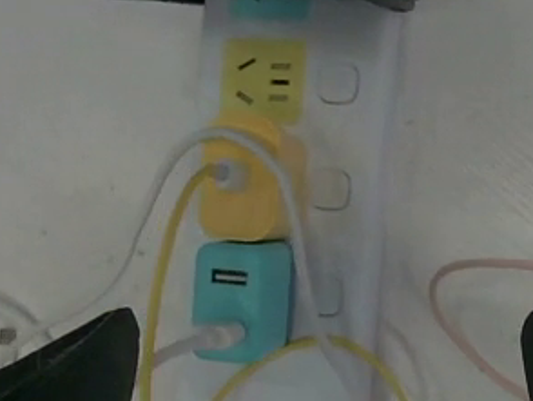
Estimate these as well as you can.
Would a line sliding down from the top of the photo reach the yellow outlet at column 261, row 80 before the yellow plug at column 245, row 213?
yes
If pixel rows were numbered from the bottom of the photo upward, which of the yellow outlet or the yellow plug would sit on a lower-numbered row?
the yellow plug
